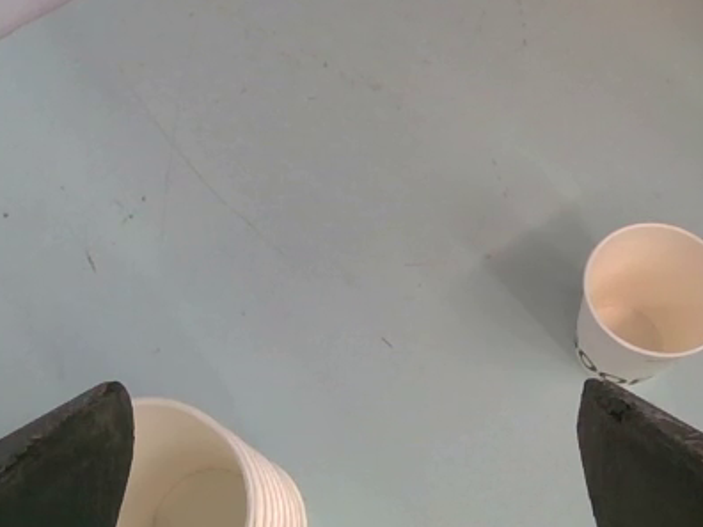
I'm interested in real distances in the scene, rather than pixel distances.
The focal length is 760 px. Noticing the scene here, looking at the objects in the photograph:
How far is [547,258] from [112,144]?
381 mm

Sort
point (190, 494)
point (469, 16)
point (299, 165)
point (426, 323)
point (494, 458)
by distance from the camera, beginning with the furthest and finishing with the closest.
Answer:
point (469, 16)
point (299, 165)
point (426, 323)
point (494, 458)
point (190, 494)

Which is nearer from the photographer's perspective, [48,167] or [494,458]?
[494,458]

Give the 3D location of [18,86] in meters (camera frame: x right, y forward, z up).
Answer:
(-0.304, 0.708, 0.162)

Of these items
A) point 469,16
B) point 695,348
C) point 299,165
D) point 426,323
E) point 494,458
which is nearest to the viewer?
point 695,348

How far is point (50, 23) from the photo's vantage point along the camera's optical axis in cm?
73.7

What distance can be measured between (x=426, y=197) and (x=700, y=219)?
0.701ft

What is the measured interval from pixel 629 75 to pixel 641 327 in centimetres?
23.3

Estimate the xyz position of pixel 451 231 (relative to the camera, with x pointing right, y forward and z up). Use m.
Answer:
(0.080, 0.605, 0.025)

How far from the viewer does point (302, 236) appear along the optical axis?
61.6cm

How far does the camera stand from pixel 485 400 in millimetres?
545

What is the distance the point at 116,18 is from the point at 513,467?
54.2 cm

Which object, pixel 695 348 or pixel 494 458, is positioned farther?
pixel 494 458

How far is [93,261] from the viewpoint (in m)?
0.62

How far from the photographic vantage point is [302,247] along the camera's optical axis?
612 millimetres

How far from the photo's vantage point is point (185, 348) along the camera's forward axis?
1.910ft

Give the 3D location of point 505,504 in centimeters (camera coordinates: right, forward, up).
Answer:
(10.5, 51.2, -16.6)

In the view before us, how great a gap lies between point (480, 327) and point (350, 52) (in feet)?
0.93

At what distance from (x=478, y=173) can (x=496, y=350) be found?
0.502ft

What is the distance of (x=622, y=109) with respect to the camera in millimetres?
642

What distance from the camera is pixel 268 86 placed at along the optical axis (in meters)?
0.68

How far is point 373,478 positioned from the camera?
20.78 inches

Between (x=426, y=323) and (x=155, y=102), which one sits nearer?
(x=426, y=323)
